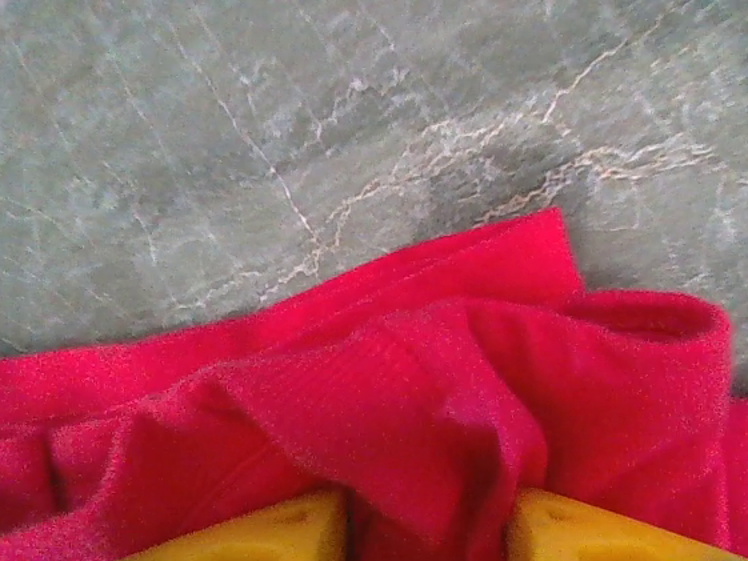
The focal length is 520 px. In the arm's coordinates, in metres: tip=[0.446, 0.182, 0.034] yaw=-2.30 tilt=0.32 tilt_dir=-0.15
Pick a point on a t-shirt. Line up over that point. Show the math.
T-shirt: at (434, 373)
Where the gripper would land: (427, 511)
Error right in the picture: about 0.002 m
Error up in the picture: about 0.029 m
Picture right, in the arm's axes = (cos(yaw), sin(yaw)) = (cos(-2.30), sin(-2.30)) = (-0.666, -0.746)
Picture up, in the arm's axes = (-sin(yaw), cos(yaw)) = (0.746, -0.666)
Move = error right * picture right + error up * picture up = 0.002 * (-0.666, -0.746) + 0.029 * (0.746, -0.666) = (0.020, -0.021) m
Target = tip + move = (0.446, 0.182) + (0.020, -0.021) = (0.466, 0.161) m
Length of the move = sqrt(0.020^2 + (-0.021)^2) = 0.029 m
Lined up before the move (within 0.02 m)? 0.029 >= 0.02, so no
